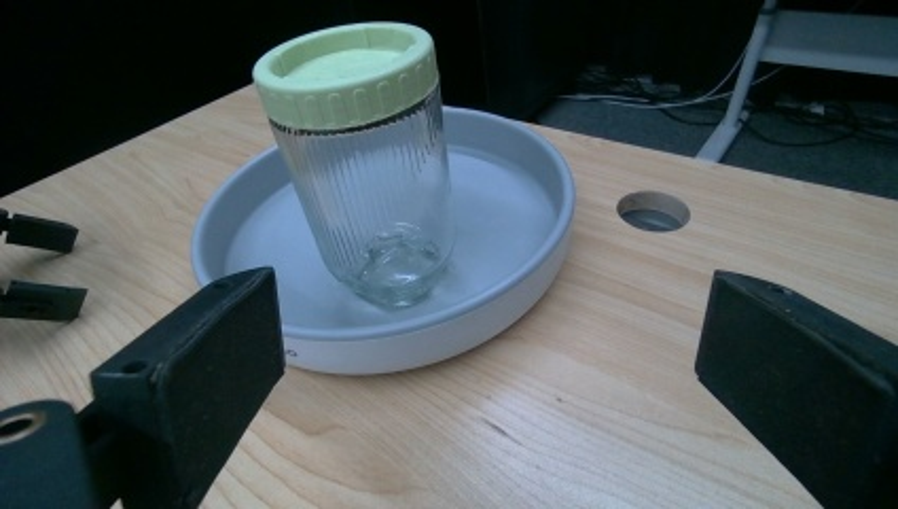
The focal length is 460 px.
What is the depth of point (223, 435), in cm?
7.1
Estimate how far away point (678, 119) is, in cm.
161.2
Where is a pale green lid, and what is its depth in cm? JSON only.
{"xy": [361, 81], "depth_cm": 17.2}
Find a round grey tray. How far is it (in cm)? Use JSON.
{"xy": [348, 338], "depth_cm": 21.6}
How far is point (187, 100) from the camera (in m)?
0.86
